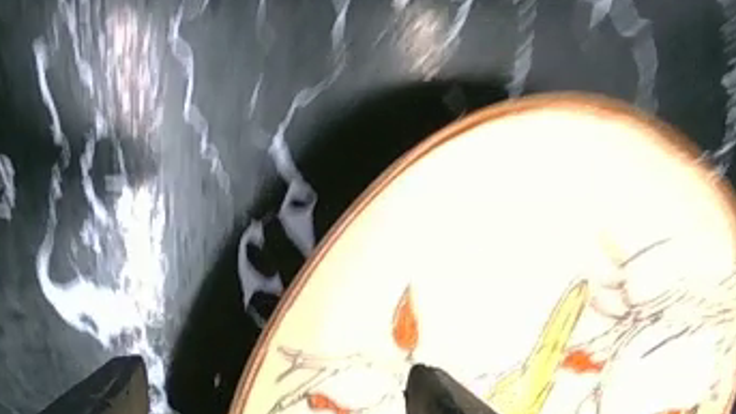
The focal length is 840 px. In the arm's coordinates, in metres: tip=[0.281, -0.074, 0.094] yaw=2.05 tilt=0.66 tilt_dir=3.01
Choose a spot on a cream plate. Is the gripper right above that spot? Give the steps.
Cream plate: pixel (522, 391)
Spot straight below the gripper: (146, 239)
Offset right in the picture ≈ 0.124 m
Offset up in the picture ≈ -0.065 m
Picture right, in the arm's axes = (cos(yaw), sin(yaw)) = (cos(2.05), sin(2.05)) = (-0.461, 0.887)
Picture up, in the arm's axes = (-sin(yaw), cos(yaw)) = (-0.887, -0.461)
Move = offset right × picture right + offset up × picture up = 0.124 × (-0.461, 0.887) + (-0.065) × (-0.887, -0.461) = (0.000, 0.140) m
Goal = tip + move = (0.281, -0.074) + (0.000, 0.140) = (0.281, 0.066) m
Length of the move = √(0.000² + 0.140²) = 0.140 m
Lined up (within 0.02 m)? 0.140 ≥ 0.02, so no
